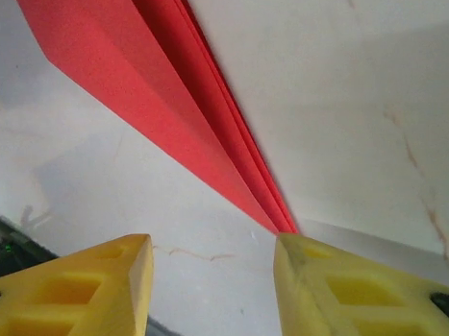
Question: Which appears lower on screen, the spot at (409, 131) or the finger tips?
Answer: The finger tips

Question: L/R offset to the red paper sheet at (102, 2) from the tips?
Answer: Left: 0.037 meters

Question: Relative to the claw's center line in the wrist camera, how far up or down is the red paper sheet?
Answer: Up: 0.051 meters

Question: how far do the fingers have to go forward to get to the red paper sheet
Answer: 0.058 meters

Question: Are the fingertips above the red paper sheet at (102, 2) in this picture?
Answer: No

